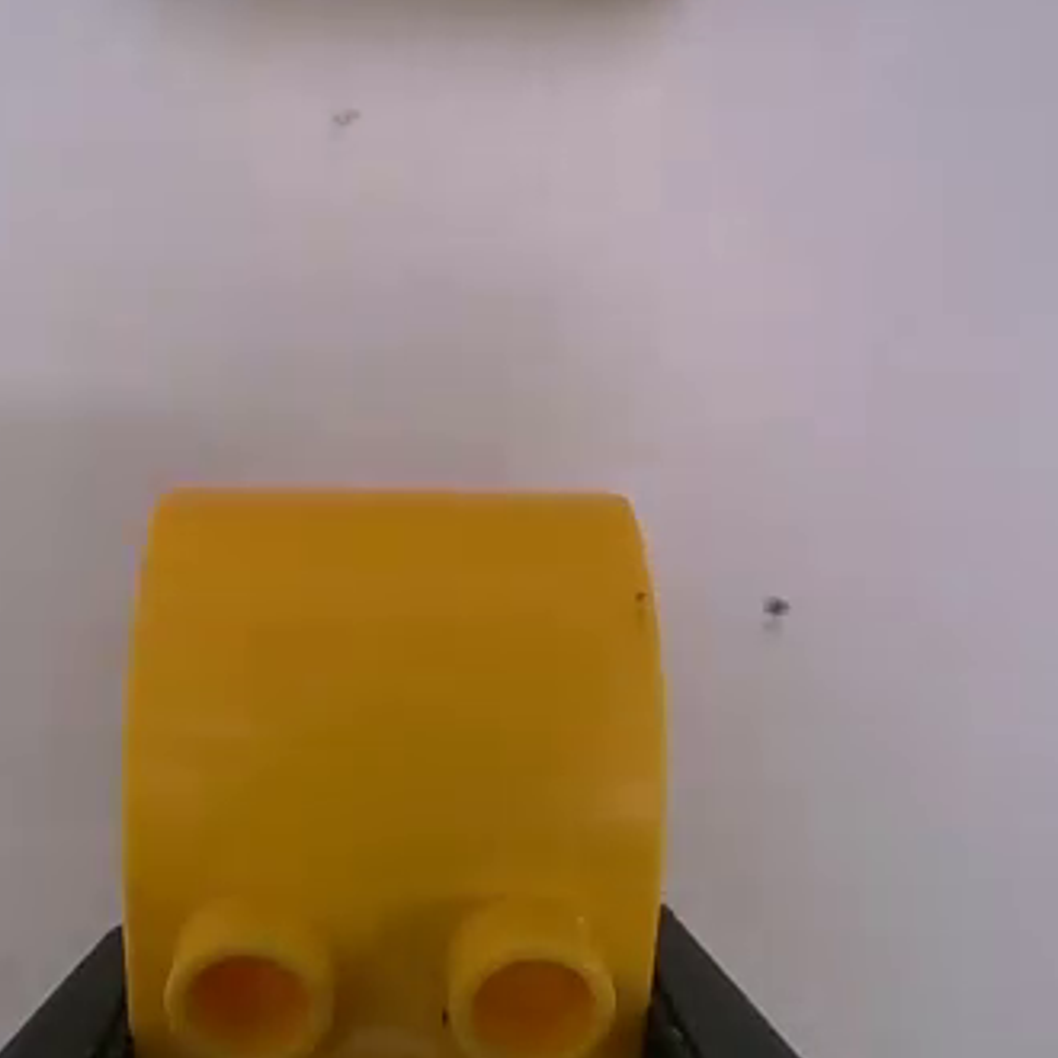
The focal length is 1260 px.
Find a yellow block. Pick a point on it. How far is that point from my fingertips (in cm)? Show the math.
Where the fingertips would meet: at (386, 985), depth ≈ 9.5 cm
Yellow block: at (399, 719), depth ≈ 7.4 cm
Forward = object depth - fingertip depth = 7.4 - 9.5 = -2.1 cm
Right of the fingertips ≈ 0.1 cm
Down from the fingertips ≈ -2.3 cm
Distance = √(forward² + right² + down²) = √((-2.1)² + 0.1² + (-2.3)²) = 3.1 cm
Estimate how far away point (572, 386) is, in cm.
11.7
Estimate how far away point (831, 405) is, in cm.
11.6
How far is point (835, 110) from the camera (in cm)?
11.3
